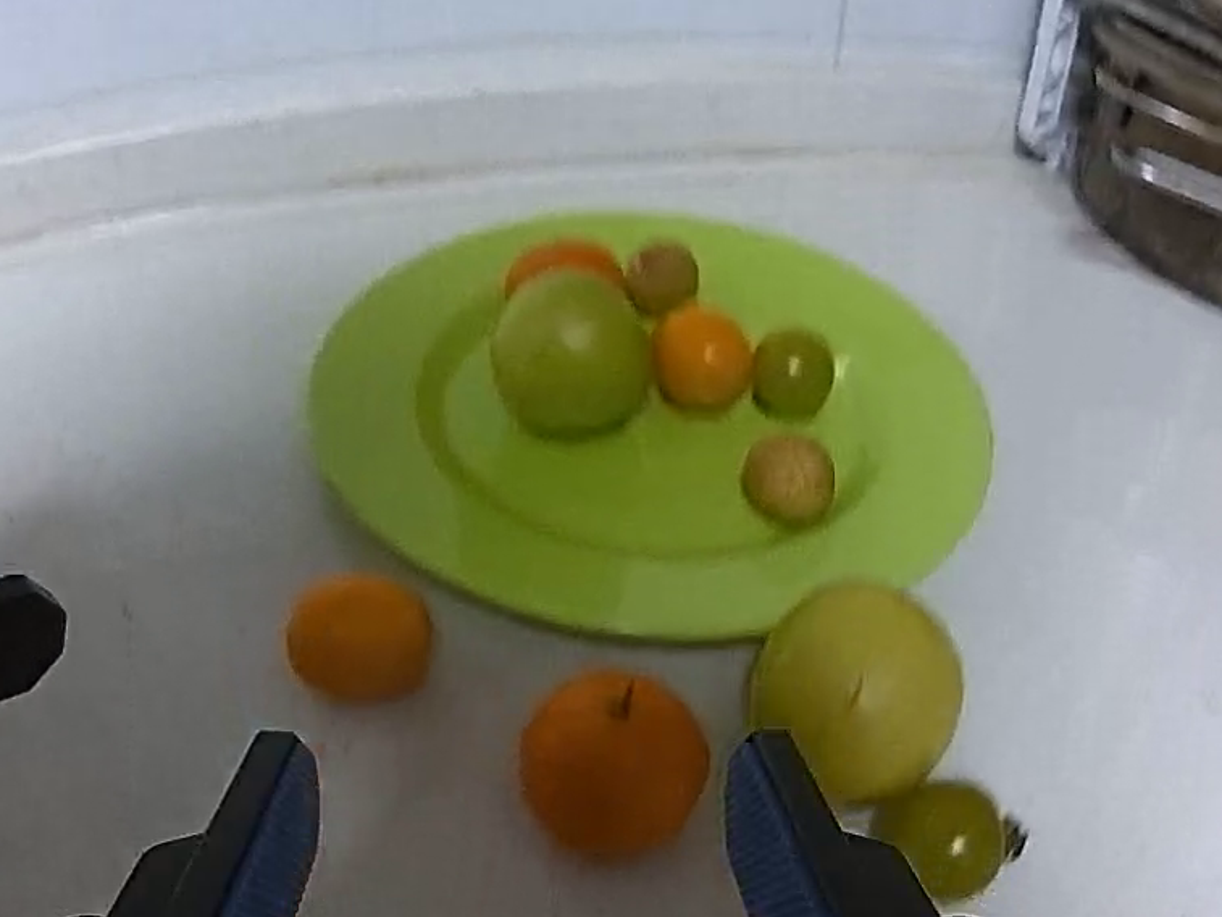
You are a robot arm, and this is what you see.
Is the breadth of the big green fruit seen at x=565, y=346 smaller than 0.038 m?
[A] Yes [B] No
B
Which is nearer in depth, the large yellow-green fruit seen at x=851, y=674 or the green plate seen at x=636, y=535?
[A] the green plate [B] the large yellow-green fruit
B
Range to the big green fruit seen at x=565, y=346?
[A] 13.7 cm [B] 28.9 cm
B
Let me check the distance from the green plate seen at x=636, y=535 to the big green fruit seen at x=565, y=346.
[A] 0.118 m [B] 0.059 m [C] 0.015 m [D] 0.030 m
B
